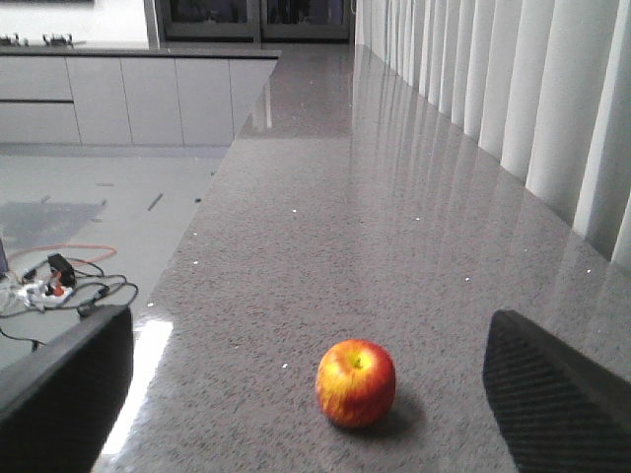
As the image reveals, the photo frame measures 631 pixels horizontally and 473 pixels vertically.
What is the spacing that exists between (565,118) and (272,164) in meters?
0.613

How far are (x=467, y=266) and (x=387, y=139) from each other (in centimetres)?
70.6

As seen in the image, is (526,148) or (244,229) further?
(526,148)

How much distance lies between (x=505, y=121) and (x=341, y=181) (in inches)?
17.32

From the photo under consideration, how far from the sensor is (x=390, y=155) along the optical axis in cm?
120.8

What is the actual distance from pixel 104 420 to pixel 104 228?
2.877 m

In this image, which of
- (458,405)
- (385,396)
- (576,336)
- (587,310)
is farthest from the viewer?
(587,310)

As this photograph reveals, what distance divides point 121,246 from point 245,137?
1.488 meters

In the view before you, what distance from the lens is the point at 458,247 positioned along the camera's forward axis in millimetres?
761

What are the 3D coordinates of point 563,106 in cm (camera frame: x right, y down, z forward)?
(44.5, -20.4, 87.7)

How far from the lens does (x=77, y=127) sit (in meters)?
3.811

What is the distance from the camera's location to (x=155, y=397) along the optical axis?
474 mm

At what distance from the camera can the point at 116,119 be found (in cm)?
379.1

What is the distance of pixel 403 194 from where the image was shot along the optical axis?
968 mm

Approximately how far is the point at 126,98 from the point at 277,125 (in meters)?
2.671

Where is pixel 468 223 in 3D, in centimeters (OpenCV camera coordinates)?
(26.7, 0.4, 84.5)

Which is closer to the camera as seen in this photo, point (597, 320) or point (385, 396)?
point (385, 396)

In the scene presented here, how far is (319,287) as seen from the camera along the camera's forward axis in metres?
0.658

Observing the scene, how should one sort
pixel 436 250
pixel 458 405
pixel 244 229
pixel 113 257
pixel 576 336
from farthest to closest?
pixel 113 257
pixel 244 229
pixel 436 250
pixel 576 336
pixel 458 405

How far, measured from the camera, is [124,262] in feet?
7.869

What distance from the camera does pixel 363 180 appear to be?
1038 millimetres

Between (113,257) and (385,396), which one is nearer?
(385,396)

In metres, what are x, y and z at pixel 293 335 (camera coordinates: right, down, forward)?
(-0.024, 0.133, 0.562)
